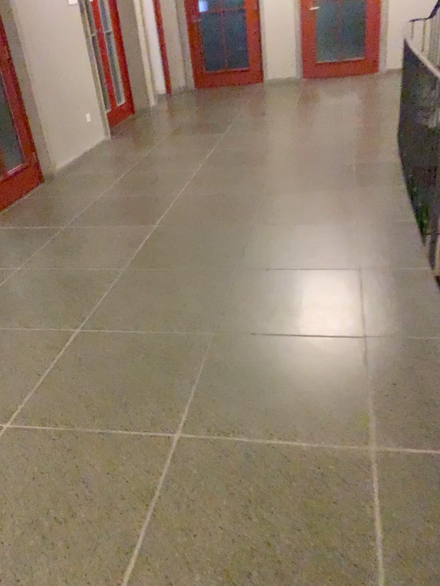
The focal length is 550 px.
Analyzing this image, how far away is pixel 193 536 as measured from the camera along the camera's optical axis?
1606 millimetres

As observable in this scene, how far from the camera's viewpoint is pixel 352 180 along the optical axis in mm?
4283

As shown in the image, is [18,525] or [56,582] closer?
[56,582]

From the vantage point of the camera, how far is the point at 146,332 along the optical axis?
2.63 metres

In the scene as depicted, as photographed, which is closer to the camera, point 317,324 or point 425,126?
point 317,324

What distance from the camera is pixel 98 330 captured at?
2696 millimetres

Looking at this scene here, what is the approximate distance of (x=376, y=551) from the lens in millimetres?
1499

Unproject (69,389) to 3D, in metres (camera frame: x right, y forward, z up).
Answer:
(-0.63, 2.29, -0.40)

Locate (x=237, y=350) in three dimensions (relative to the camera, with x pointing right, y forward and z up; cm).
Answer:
(8, 242, -26)

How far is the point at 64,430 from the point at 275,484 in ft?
2.74

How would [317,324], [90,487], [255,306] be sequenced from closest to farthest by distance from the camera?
[90,487], [317,324], [255,306]

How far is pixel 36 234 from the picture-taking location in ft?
13.0

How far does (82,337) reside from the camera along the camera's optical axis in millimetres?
2646

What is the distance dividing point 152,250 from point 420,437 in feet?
6.93

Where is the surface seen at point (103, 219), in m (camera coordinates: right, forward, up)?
(-0.87, 4.08, 0.55)

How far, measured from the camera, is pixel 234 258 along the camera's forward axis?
3.25 meters

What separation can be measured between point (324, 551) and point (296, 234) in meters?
2.23

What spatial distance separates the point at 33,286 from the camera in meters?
3.21

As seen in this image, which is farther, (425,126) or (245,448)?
(425,126)

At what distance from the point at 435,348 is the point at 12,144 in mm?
3733

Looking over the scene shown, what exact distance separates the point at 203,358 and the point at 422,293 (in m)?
1.14

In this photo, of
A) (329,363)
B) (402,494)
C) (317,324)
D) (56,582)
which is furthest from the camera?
(317,324)

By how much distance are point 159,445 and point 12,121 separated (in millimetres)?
3533
